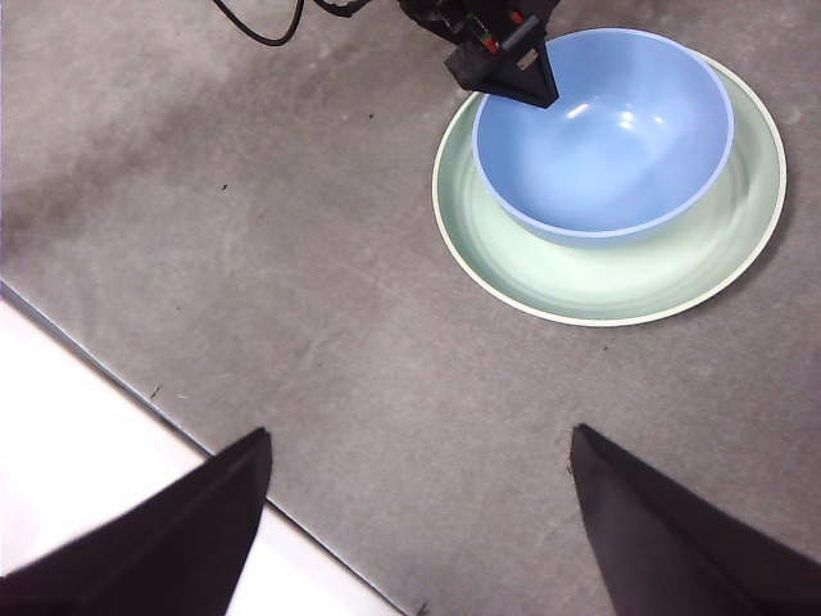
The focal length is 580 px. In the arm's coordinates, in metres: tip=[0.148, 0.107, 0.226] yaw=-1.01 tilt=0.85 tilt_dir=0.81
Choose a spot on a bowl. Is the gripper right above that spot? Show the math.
Bowl: at (603, 128)
Where the gripper would land: (523, 526)
Error right in the image ≈ 0.068 m
Error up in the image ≈ 0.244 m
Image right, in the arm's axes = (cos(yaw), sin(yaw)) = (cos(-1.01), sin(-1.01)) = (0.532, -0.847)
Image up, in the arm's axes = (-sin(yaw), cos(yaw)) = (0.847, 0.532)
Move = error right × image right + error up × image up = 0.068 × (0.532, -0.847) + 0.244 × (0.847, 0.532) = (0.243, 0.072) m
Target = tip + move = (0.148, 0.107) + (0.243, 0.072) = (0.391, 0.179) m
Length of the move = √(0.243² + 0.072²) = 0.253 m
Lined up (within 0.02 m)? 0.253 ≥ 0.02, so no
